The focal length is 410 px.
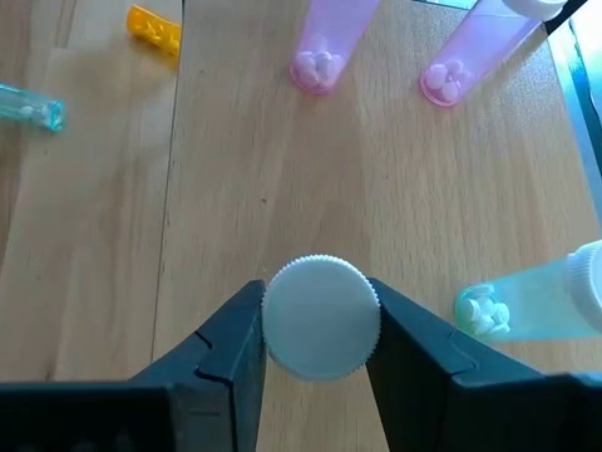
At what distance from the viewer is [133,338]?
262 mm

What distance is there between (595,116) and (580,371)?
193.5 centimetres

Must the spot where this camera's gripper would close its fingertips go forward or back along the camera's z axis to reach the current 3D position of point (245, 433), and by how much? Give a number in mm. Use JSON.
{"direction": "back", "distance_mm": 39}

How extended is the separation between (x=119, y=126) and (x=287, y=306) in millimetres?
274

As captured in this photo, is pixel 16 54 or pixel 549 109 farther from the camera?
pixel 16 54

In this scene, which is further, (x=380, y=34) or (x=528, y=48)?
(x=528, y=48)

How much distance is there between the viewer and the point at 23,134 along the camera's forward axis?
11.21 inches

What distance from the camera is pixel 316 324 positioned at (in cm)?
8.8

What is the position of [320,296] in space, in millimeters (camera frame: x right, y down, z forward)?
(4, 15, 89)

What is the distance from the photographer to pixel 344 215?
0.164m

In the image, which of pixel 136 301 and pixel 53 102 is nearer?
pixel 136 301

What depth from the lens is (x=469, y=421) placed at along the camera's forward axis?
5.7cm

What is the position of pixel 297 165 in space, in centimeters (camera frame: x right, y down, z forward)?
(-0.2, -2.5, 16.6)

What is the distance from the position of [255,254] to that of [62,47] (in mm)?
285

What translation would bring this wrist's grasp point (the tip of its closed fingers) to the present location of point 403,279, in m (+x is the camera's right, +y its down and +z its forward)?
(0.036, 0.002, 0.052)

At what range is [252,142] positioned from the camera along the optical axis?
0.165m

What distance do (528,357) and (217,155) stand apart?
148mm

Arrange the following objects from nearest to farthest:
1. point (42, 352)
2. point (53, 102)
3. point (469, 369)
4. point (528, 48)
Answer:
point (469, 369)
point (528, 48)
point (42, 352)
point (53, 102)

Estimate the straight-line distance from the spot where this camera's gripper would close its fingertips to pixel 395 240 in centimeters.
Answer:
6.7

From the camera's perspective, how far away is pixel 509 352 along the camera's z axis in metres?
0.165

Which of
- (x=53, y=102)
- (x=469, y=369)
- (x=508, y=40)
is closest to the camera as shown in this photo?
(x=469, y=369)

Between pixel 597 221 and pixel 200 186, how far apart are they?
0.181m

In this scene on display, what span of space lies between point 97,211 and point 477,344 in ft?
0.905

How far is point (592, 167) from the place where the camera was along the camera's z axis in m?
1.604

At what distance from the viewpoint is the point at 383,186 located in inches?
6.76

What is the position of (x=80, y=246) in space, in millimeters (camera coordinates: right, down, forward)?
(-152, 14, 271)

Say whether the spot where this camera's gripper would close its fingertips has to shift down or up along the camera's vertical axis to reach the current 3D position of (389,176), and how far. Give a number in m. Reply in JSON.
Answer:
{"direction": "up", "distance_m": 0.039}
